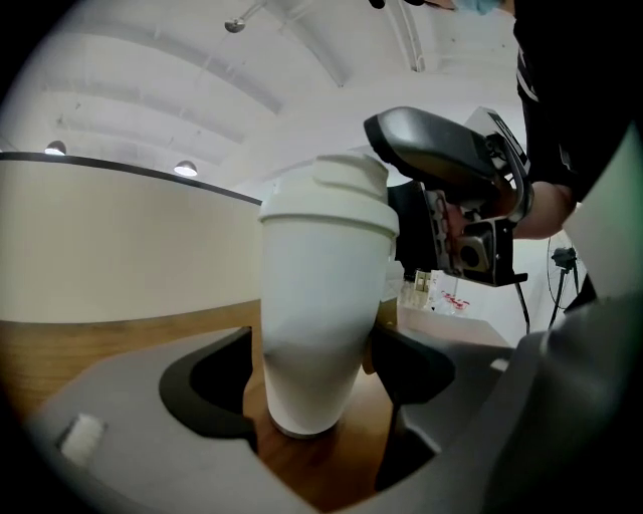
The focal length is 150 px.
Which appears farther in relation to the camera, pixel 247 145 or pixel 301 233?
pixel 247 145

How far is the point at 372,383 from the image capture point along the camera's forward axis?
153mm

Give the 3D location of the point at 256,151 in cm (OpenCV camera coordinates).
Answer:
(-141.7, -235.5, 290.2)

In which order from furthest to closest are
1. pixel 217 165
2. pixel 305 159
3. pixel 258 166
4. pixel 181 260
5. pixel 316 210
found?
pixel 217 165 > pixel 258 166 > pixel 305 159 > pixel 181 260 > pixel 316 210

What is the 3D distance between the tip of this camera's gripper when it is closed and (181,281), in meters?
0.332

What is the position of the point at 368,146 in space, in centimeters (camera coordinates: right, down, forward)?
(58.8, -131.4, 155.4)

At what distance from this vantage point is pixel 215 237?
309 millimetres

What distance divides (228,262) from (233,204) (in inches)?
5.70

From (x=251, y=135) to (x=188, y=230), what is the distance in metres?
4.387

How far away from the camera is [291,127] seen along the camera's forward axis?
229.4 cm

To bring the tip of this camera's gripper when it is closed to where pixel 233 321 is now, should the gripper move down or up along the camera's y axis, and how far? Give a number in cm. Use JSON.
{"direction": "down", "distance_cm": 8.8}

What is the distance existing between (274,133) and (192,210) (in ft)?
11.209

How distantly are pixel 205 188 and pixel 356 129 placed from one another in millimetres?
2135

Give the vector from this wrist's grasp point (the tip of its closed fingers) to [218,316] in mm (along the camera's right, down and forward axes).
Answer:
(-231, 84, 176)

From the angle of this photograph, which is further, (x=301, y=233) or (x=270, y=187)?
(x=270, y=187)

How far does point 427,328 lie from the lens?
29.8cm

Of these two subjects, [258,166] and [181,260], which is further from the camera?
[258,166]

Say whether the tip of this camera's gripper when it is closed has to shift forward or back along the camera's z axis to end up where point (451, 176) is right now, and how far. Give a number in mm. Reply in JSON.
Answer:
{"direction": "back", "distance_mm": 45}

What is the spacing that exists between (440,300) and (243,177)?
14.498 ft

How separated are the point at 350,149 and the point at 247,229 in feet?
6.209

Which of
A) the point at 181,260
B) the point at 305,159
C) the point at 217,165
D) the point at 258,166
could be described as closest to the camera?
the point at 181,260

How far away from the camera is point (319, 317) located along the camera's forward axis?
0.062m

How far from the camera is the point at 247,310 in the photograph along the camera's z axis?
34.0cm

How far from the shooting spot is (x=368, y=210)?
64 mm

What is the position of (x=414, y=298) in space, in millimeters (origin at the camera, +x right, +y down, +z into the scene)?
(2263, 1049, 3200)

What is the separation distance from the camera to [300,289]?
6.1 centimetres

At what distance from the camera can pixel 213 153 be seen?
3.366 meters
